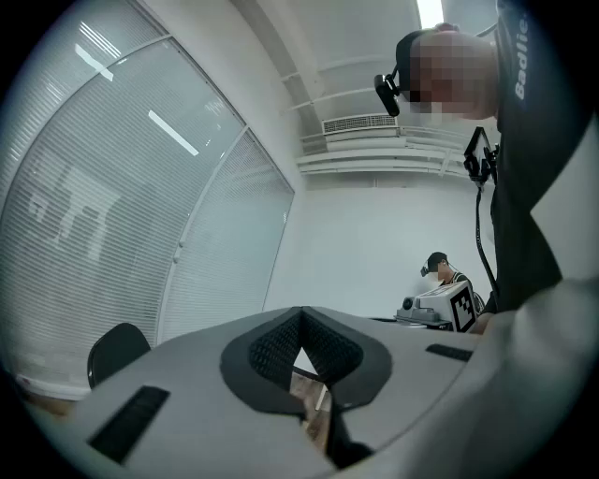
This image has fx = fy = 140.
(1) What's the distance between the spot at pixel 212,263 and the spot at pixel 409,281 in metres?
Solution: 1.95 m
(2) The spot at pixel 283,117 and the spot at pixel 212,263: which is further from the camera?
Solution: The spot at pixel 283,117
(3) Is the spot at pixel 409,281 at a shallower depth than the spot at pixel 218,248?
Solution: No
(4) Is the distance from the camera to the spot at pixel 221,286 smaller than the distance from the camera to the spot at pixel 327,271?
Solution: Yes
(5) Can you estimate how far the spot at pixel 218,248 is from the spot at pixel 327,271 in metres?
Solution: 1.23 m
(6) Distance between the spot at pixel 283,117 and the spot at pixel 221,286 please
(Unit: metres)
Solution: 2.15 m
(7) What is the depth value of the spot at pixel 362,271 in metres?
Solution: 1.55 m
